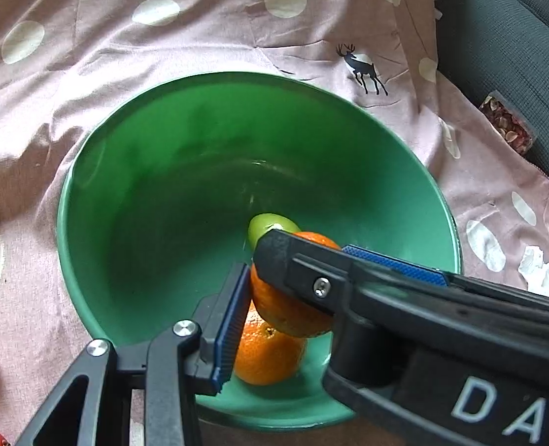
**Question:** nearer the camera? the surface at 295,352 or the grey ribbed sofa near 528,21
**Answer:** the surface at 295,352

**Question:** For this photo, is the bowl near 109,150 or the surface at 107,25 closer to the camera?
**Answer:** the bowl near 109,150

**Question:** Has the surface at 215,94 got more than 17 in of space between it and the camera?
**Answer:** no

**Question:** Estimate the distance between the camera and the surface at 214,256.
**Answer:** 7.6 in

